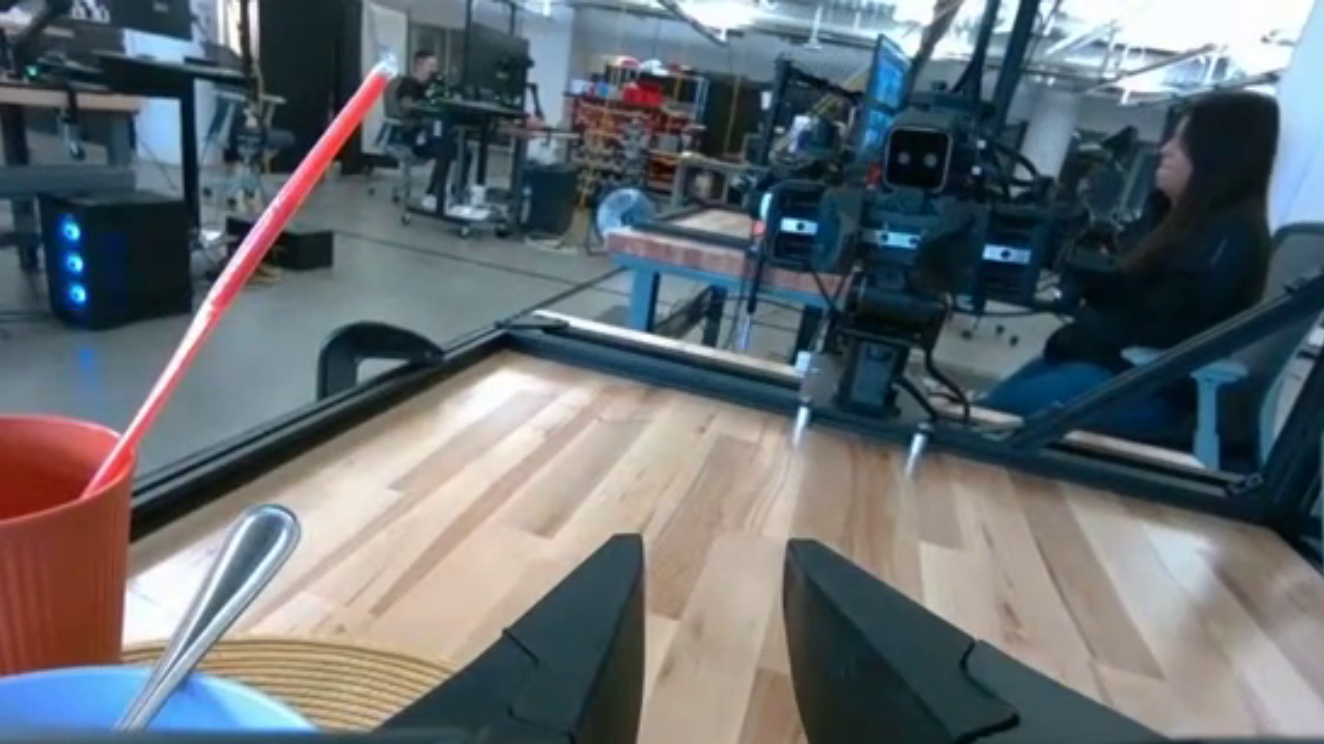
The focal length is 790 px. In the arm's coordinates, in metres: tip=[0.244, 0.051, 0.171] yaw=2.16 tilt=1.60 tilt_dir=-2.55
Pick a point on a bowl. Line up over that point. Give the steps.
Bowl: at (56, 701)
Spot straight below the gripper: below the picture
Gap right in the picture ~ -0.155 m
Gap up in the picture ~ 0.077 m
Picture right, in the arm's axes = (cos(yaw), sin(yaw)) = (cos(2.16), sin(2.16)) = (-0.556, 0.831)
Picture up, in the arm's axes = (-sin(yaw), cos(yaw)) = (-0.831, -0.556)
Move = gap right * picture right + gap up * picture up = -0.155 * (-0.556, 0.831) + 0.077 * (-0.831, -0.556) = (0.022, -0.172) m
New position = tip + move = (0.244, 0.051) + (0.022, -0.172) = (0.266, -0.121) m
Distance to move = sqrt(0.022**2 + (-0.172)**2) = 0.173 m
Lined up before moving (within 0.02 m)? 0.173 >= 0.02, so no
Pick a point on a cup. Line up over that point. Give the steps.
Cup: at (3, 548)
Spot straight below the gripper: below the picture
Gap right in the picture ~ -0.183 m
Gap up in the picture ~ 0.100 m
Picture right, in the arm's axes = (cos(yaw), sin(yaw)) = (cos(2.16), sin(2.16)) = (-0.556, 0.831)
Picture up, in the arm's axes = (-sin(yaw), cos(yaw)) = (-0.831, -0.556)
Move = gap right * picture right + gap up * picture up = -0.183 * (-0.556, 0.831) + 0.100 * (-0.831, -0.556) = (0.019, -0.208) m
New position = tip + move = (0.244, 0.051) + (0.019, -0.208) = (0.263, -0.157) m
Distance to move = sqrt(0.019**2 + (-0.208)**2) = 0.209 m
Lined up before moving (within 0.02 m)? 0.209 >= 0.02, so no
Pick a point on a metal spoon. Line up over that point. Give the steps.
Metal spoon: at (267, 531)
Spot straight below the gripper: below the picture
Gap right in the picture ~ -0.122 m
Gap up in the picture ~ 0.125 m
Picture right, in the arm's axes = (cos(yaw), sin(yaw)) = (cos(2.16), sin(2.16)) = (-0.556, 0.831)
Picture up, in the arm's axes = (-sin(yaw), cos(yaw)) = (-0.831, -0.556)
Move = gap right * picture right + gap up * picture up = -0.122 * (-0.556, 0.831) + 0.125 * (-0.831, -0.556) = (-0.036, -0.171) m
New position = tip + move = (0.244, 0.051) + (-0.036, -0.171) = (0.208, -0.120) m
Distance to move = sqrt((-0.036)**2 + (-0.171)**2) = 0.175 m
Lined up before moving (within 0.02 m)? 0.175 >= 0.02, so no
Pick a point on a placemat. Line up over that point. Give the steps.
Placemat: at (347, 682)
Spot straight below the gripper: below the picture
Gap right in the picture ~ -0.115 m
Gap up in the picture ~ 0.185 m
Picture right, in the arm's axes = (cos(yaw), sin(yaw)) = (cos(2.16), sin(2.16)) = (-0.556, 0.831)
Picture up, in the arm's axes = (-sin(yaw), cos(yaw)) = (-0.831, -0.556)
Move = gap right * picture right + gap up * picture up = -0.115 * (-0.556, 0.831) + 0.185 * (-0.831, -0.556) = (-0.090, -0.198) m
New position = tip + move = (0.244, 0.051) + (-0.090, -0.198) = (0.154, -0.147) m
Distance to move = sqrt((-0.090)**2 + (-0.198)**2) = 0.217 m
Lined up before moving (within 0.02 m)? 0.217 >= 0.02, so no
